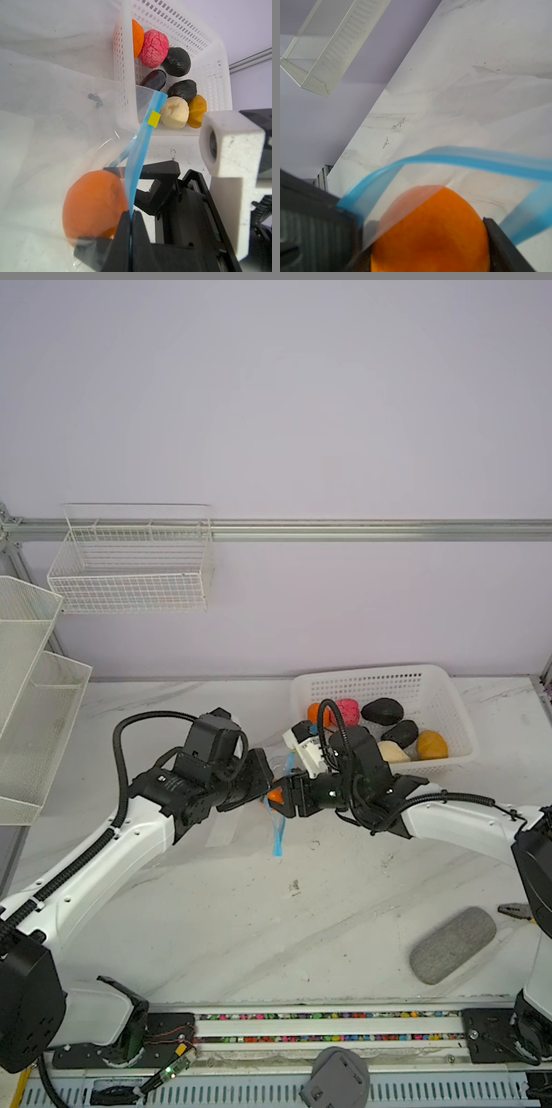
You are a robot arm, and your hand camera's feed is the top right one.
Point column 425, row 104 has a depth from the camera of 360 mm.
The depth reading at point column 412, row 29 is 531 mm.
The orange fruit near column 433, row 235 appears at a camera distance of 74 mm.
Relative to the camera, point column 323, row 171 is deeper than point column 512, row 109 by 382 mm.
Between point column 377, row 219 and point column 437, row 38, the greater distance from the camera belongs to point column 437, row 38.
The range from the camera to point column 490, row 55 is 288 mm.
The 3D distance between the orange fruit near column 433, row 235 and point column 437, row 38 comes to 464 mm.
